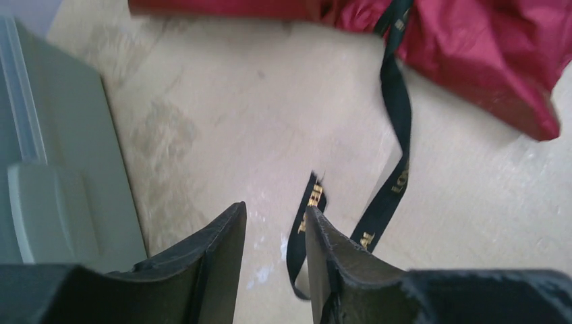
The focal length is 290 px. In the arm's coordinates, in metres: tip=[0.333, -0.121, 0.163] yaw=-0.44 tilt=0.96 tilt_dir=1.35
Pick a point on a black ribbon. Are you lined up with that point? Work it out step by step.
Black ribbon: at (372, 224)
Spot straight below the gripper: (327, 199)
Error right in the picture ≈ 0.044 m
Error up in the picture ≈ -0.023 m
Picture right, in the arm's axes = (cos(yaw), sin(yaw)) = (cos(-0.44), sin(-0.44)) = (0.905, -0.426)
Picture up, in the arm's axes = (-sin(yaw), cos(yaw)) = (0.426, 0.905)
Move = error right * picture right + error up * picture up = 0.044 * (0.905, -0.426) + (-0.023) * (0.426, 0.905) = (0.030, -0.040) m
Goal = tip + move = (0.333, -0.121) + (0.030, -0.040) = (0.363, -0.161) m
Distance to move = sqrt(0.030^2 + (-0.040)^2) = 0.050 m
Lined up (within 0.02 m)? 0.050 >= 0.02, so no
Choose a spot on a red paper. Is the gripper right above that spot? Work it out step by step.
Red paper: at (489, 46)
Spot straight below the gripper: (327, 199)
Error right in the picture ≈ 0.131 m
Error up in the picture ≈ 0.116 m
Picture right, in the arm's axes = (cos(yaw), sin(yaw)) = (cos(-0.44), sin(-0.44)) = (0.905, -0.426)
Picture up, in the arm's axes = (-sin(yaw), cos(yaw)) = (0.426, 0.905)
Move = error right * picture right + error up * picture up = 0.131 * (0.905, -0.426) + 0.116 * (0.426, 0.905) = (0.168, 0.049) m
Goal = tip + move = (0.333, -0.121) + (0.168, 0.049) = (0.501, -0.072) m
Distance to move = sqrt(0.168^2 + 0.049^2) = 0.175 m
Lined up (within 0.02 m)? 0.175 >= 0.02, so no
